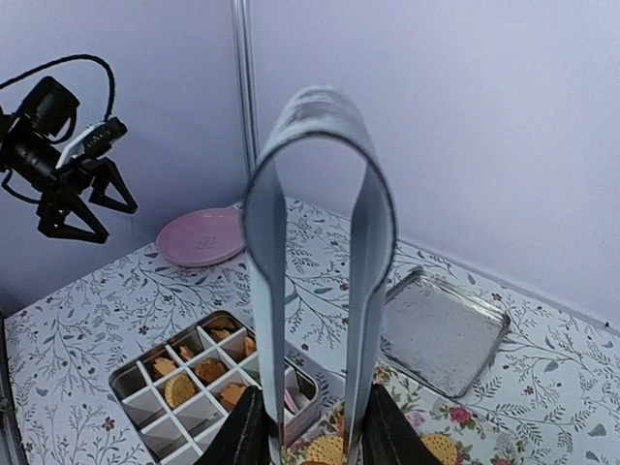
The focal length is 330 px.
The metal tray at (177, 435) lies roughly 28.5 centimeters from the fingertips.
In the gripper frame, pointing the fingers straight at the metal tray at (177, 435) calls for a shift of 14.0 centimeters to the left and 22.7 centimeters down.
